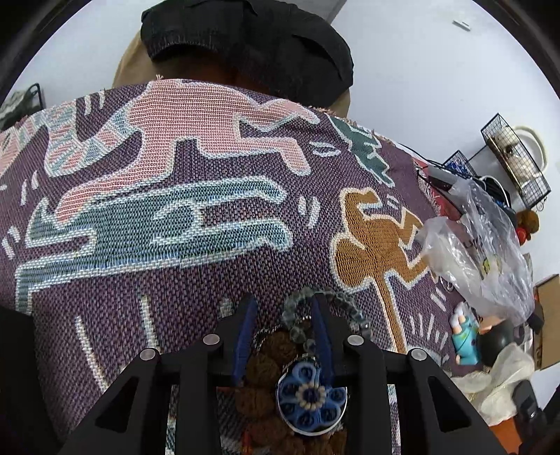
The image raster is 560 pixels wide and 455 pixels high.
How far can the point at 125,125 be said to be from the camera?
0.456 ft

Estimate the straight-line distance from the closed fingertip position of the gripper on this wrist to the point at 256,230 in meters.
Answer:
0.05

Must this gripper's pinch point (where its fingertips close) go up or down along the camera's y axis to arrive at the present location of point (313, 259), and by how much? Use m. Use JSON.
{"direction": "up", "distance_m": 0.022}

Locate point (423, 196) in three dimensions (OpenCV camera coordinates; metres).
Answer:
(0.243, -0.080, 0.306)

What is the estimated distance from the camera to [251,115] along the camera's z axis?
20.0 centimetres

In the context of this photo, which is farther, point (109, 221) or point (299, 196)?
point (299, 196)

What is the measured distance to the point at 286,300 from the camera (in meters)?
0.13

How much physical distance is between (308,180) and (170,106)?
15.8 centimetres

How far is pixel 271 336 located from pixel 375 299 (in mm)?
104

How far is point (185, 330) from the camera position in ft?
0.35

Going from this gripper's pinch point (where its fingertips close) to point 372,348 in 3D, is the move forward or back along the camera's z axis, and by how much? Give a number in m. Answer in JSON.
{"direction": "back", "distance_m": 0.059}

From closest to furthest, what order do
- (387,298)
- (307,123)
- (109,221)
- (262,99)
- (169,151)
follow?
(109,221) → (169,151) → (387,298) → (262,99) → (307,123)

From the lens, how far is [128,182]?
12.8 cm

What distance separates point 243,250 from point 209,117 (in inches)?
5.62

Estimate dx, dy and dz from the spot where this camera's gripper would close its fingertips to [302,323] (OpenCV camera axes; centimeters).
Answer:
(1.2, 1.1, -1.3)

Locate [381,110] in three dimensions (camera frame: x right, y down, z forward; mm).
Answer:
(459, -610, 777)

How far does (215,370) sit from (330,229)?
0.15 metres

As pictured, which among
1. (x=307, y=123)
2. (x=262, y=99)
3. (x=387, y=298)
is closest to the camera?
(x=387, y=298)

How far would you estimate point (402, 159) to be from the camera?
311 mm

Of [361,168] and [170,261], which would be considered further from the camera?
[361,168]

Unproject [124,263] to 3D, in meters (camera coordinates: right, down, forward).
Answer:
(-0.096, 0.012, 0.106)

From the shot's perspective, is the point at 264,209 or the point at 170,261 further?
the point at 264,209

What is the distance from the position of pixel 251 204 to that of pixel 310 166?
8.9cm

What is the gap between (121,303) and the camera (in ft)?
0.32

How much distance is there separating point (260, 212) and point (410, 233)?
0.624 feet

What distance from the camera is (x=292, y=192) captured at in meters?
0.18

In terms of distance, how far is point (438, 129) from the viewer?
566mm
